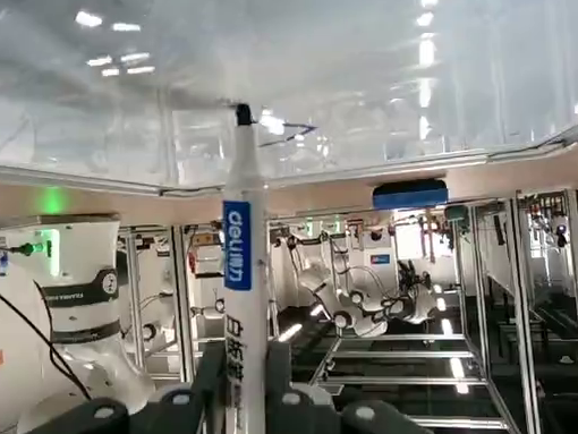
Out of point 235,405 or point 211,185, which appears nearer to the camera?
point 235,405

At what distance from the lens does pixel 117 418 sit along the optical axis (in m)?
0.10

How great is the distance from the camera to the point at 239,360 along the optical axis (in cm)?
13.3

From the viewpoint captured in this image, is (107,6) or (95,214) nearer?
(107,6)

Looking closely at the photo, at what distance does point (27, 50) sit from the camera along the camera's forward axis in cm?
9.9

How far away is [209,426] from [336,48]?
0.11 meters

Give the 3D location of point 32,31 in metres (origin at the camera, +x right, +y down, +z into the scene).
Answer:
(-0.055, -0.040, 0.091)

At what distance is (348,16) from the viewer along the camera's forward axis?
10.1 centimetres

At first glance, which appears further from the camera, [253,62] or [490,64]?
[490,64]

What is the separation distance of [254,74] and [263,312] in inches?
2.83

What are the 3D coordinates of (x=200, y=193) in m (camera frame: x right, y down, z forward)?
(-0.075, -0.020, 0.370)

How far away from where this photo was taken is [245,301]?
0.13 meters

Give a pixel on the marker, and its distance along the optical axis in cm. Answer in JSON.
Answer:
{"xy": [239, 271], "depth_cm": 13.0}

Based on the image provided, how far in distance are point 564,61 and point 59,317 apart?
0.76m

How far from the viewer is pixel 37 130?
0.517 ft

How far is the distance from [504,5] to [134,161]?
183mm

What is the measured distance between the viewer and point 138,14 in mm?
90

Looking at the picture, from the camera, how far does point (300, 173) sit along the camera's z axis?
1.096 feet
